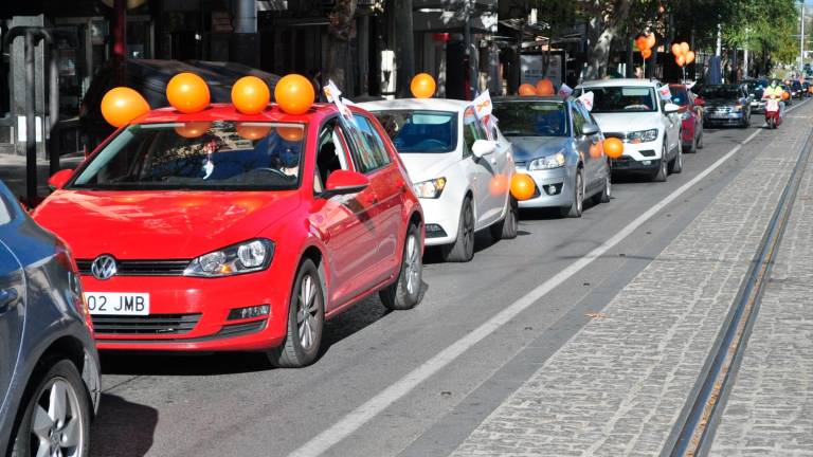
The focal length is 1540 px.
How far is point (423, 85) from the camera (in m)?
17.30
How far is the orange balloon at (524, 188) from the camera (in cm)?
1651.6
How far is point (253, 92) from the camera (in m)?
9.98
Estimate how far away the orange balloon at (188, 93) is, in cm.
1016.4
